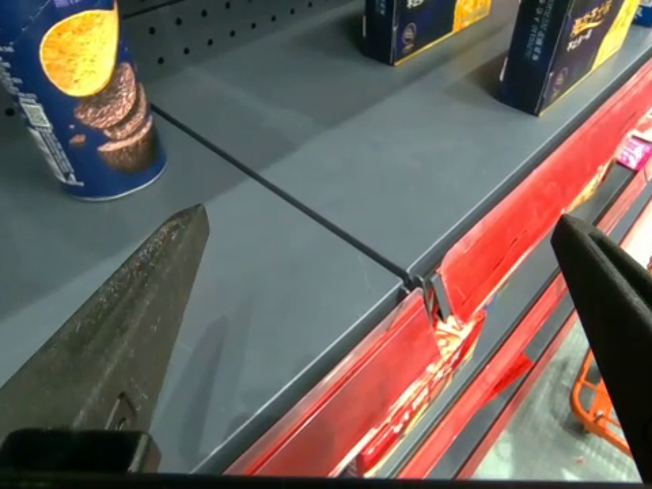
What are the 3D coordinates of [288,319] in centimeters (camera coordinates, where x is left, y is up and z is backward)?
(1.8, -3.7, -21.6)

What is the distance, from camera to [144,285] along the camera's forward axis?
9.4cm

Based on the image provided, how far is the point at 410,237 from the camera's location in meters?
0.251

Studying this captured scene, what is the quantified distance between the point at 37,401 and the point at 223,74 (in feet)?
1.129

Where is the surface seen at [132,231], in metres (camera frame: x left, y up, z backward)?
(0.109, 0.007, -0.255)

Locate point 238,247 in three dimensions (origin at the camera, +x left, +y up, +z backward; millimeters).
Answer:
(48, -2, -247)

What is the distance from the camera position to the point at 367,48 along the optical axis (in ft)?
1.278

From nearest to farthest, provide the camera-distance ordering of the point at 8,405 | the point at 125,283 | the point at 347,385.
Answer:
the point at 8,405 < the point at 125,283 < the point at 347,385

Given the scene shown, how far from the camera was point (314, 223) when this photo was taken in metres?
0.259

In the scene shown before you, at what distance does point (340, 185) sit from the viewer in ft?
0.920

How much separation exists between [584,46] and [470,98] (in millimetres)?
93

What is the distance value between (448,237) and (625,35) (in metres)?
0.306

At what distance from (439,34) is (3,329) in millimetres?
400

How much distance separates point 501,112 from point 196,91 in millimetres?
239

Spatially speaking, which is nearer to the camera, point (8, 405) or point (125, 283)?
point (8, 405)

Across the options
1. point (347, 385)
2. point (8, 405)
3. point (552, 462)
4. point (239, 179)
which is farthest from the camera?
point (552, 462)

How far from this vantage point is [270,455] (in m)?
0.180

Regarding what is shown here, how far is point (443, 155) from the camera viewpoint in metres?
0.301

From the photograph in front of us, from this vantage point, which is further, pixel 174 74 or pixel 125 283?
pixel 174 74

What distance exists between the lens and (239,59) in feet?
1.269

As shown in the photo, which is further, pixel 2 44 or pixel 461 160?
pixel 461 160

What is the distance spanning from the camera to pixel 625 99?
0.354 meters

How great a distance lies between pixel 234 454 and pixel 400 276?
0.118m
